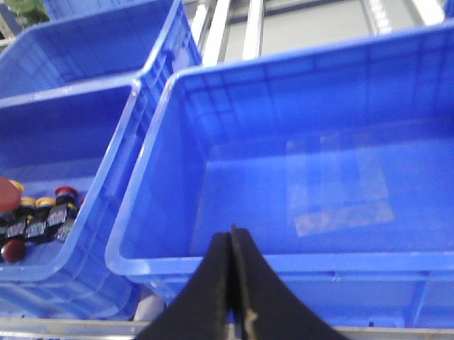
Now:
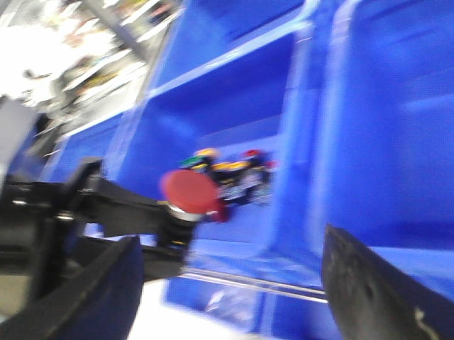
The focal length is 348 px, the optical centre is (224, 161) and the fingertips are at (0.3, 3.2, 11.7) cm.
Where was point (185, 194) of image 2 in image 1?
out of view
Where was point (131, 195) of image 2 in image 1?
out of view
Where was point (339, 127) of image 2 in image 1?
[149, 166]
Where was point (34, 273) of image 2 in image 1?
out of view
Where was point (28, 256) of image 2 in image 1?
out of view
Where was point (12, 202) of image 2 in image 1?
out of view
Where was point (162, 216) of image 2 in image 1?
out of view
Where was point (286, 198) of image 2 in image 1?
[88, 224]
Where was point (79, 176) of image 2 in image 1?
out of view
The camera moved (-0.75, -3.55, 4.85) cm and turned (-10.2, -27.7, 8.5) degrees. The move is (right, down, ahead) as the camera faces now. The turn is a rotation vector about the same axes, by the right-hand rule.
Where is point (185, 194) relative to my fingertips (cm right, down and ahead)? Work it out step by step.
Same point in image 1: out of view, so can't triangulate
Estimated depth ≈ 22.2 cm
Right of the camera = (x - centre x) × depth / focal length = (185 - 224) × 22.2 / 348 = -2.5 cm
Down from the camera = (y - centre y) × depth / focal length = (194 - 161) × 22.2 / 348 = 2.1 cm
From the fingertips = (right, down, depth) - fingertips = (-2.5, 2.1, 22.2) - (0.3, 3.2, 11.7) = (-2.8, -1.1, 10.5) cm
Between the fingers? no
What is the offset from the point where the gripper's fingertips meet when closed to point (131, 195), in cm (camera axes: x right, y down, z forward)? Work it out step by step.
Same point in image 1: out of view, so can't triangulate
Estimated depth ≈ 27.0 cm
Right of the camera = (x - centre x) × depth / focal length = (131 - 224) × 27.0 / 348 = -7.2 cm
Down from the camera = (y - centre y) × depth / focal length = (195 - 161) × 27.0 / 348 = 2.6 cm
From the fingertips = (right, down, depth) - fingertips = (-7.2, 2.6, 27.0) - (0.3, 3.2, 11.7) = (-7.5, -0.6, 15.3) cm
Between the fingers? no
